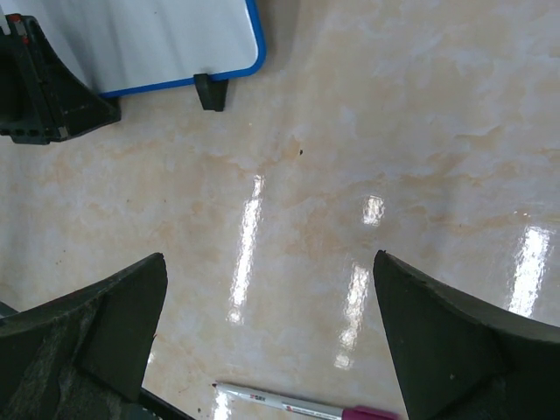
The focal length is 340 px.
To push the whiteboard at (125, 47) aside, should the gripper travel along the right or left part of the frame?
(A) right (B) left
=> B
Were the photo reflected across its vertical midline, where would the whiteboard at (125, 47) end up, left or right?
(A) left (B) right
=> B
